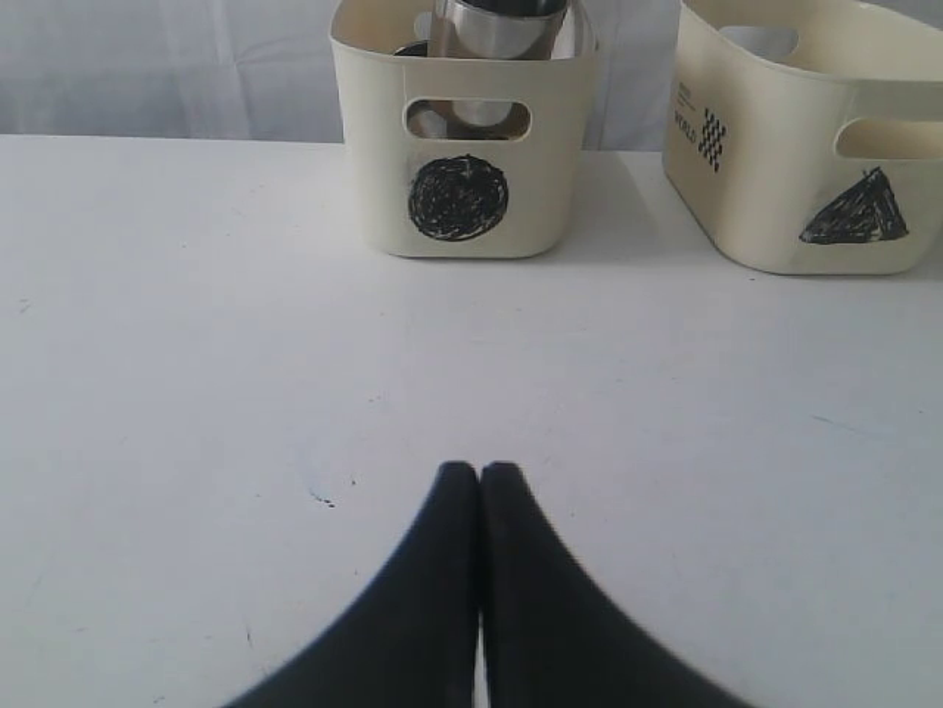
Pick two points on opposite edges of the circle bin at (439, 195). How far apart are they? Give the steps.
Physical size ~ 15.5 cm
Opposite edges: (344, 129), (584, 129)
Size in the image = 584 - 344 = 240 px
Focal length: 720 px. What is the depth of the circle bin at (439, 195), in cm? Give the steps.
Depth = focal length * physical size / size in the image = 720 * 15.5 / 240 = 46.5 cm
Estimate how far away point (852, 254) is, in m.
0.50
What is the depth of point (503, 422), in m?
0.38
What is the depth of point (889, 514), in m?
0.34
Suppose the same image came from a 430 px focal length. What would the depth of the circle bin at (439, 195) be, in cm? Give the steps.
Depth = focal length * physical size / size in the image = 430 * 15.5 / 240 = 27.8 cm
